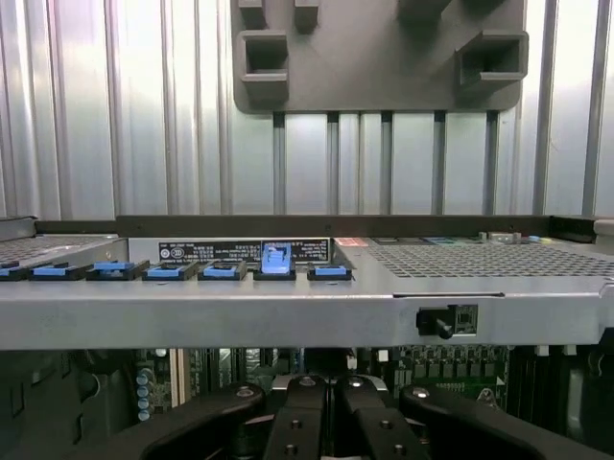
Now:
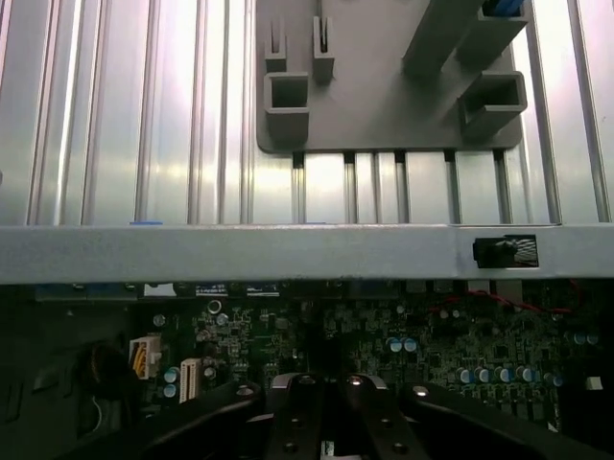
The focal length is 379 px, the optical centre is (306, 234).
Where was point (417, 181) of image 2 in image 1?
[403, 144]
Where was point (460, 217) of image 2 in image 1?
[444, 185]
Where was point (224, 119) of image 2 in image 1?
[198, 73]
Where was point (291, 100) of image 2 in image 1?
[269, 56]
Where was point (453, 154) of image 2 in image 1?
[444, 115]
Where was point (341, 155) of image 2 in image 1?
[324, 115]
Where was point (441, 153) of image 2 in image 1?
[431, 114]
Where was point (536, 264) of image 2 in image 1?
[475, 331]
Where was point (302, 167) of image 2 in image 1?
[283, 127]
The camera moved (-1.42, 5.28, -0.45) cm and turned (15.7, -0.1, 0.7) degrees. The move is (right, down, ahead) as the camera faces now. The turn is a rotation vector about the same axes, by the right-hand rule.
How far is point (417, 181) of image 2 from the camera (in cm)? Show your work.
Same point in image 1: (403, 144)
Lens distortion: small
Without the rotation = (403, 144) rotated by (-15.7, 0.1, -0.7) degrees = (401, 248)
Disparity in y = 248 - 181 = 67 px
Pixels from centre = 248 - 234 = 14 px
Depth = (focal length * move down - pixels from centre * move ahead) / disparity = (379 * 5.28 - 14 * (-0.45)) / 67 = (2001.12 - (-6.3)) / 67 = 2007.42 / 67 = 30.0 cm
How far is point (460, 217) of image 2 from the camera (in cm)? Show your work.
Same point in image 1: (444, 185)
Lens distortion: small
Without the rotation = (444, 185) rotated by (-15.7, 0.1, -0.7) degrees = (445, 288)
Disparity in y = 288 - 217 = 71 px
Pixels from centre = 288 - 234 = 54 px
Depth = (focal length * move down - pixels from centre * move ahead) / disparity = (379 * 5.28 - 54 * (-0.45)) / 71 = (2001.12 - (-24.3)) / 71 = 2025.42 / 71 = 28.5 cm
